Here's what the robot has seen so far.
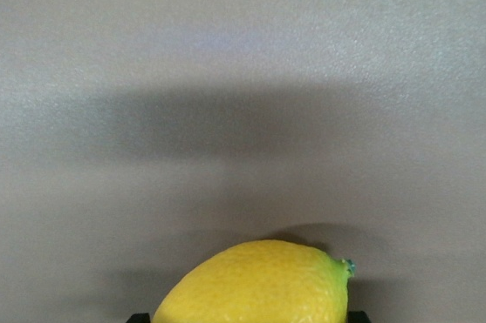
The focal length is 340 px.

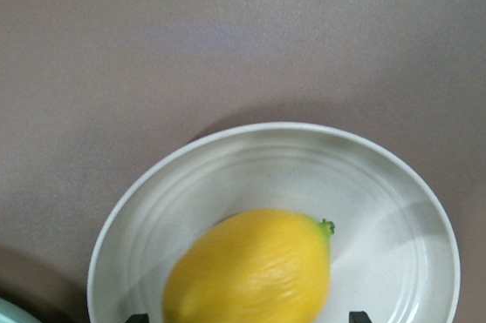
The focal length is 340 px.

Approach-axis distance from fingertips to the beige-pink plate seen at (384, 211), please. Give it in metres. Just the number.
0.028
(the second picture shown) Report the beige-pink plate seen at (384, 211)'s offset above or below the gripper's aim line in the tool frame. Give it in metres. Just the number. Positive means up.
0.048
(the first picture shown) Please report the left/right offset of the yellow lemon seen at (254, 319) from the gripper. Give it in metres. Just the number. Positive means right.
0.004
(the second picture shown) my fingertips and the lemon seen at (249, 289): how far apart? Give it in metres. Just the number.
0.027
